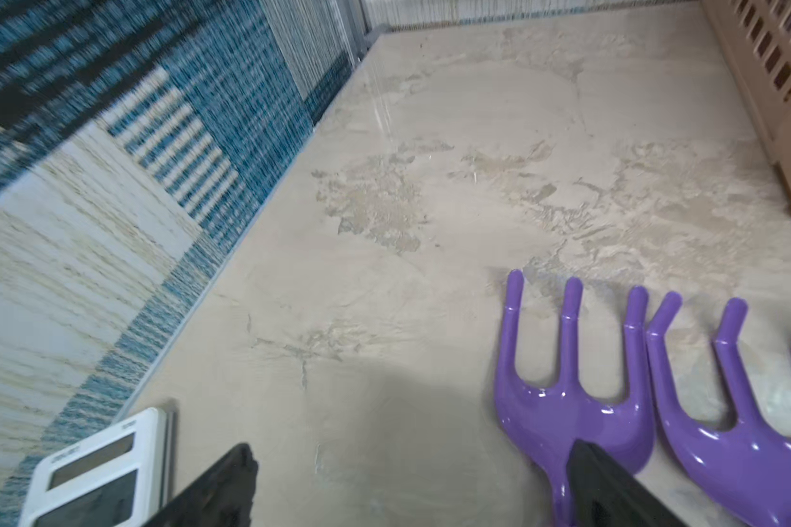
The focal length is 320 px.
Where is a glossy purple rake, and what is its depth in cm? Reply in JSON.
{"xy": [568, 427], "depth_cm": 15.1}
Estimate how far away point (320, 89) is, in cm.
45.5
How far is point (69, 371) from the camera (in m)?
0.234
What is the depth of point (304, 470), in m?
0.172
